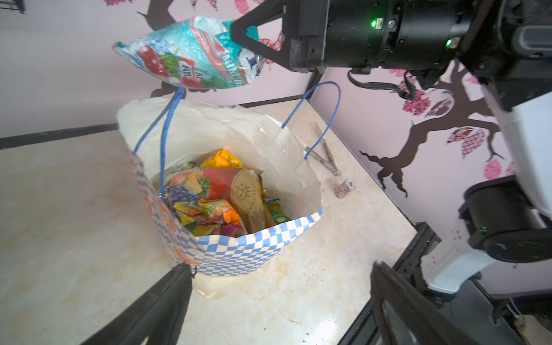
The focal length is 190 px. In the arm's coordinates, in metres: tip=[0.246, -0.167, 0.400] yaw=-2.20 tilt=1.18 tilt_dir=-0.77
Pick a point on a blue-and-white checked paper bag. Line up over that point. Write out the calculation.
Blue-and-white checked paper bag: pixel (208, 128)
Going straight down, the gripper lands at: (216, 319)
Gap right in the image ≈ -0.088 m
Gap up in the image ≈ 0.293 m
Image right, in the arm's axes = (cos(yaw), sin(yaw)) = (cos(-2.20), sin(-2.20)) = (-0.589, -0.808)
Image up, in the arm's axes = (-sin(yaw), cos(yaw)) = (0.808, -0.589)
Move = gap right · image right + gap up · image up = -0.088 · (-0.589, -0.808) + 0.293 · (0.808, -0.589) = (0.289, -0.101) m
New position = tip + move = (0.246, -0.167) + (0.289, -0.101) = (0.535, -0.268) m
Length of the move = √(0.289² + (-0.101)²) = 0.306 m
Lined up before the move (within 0.02 m)? 0.306 ≥ 0.02, so no
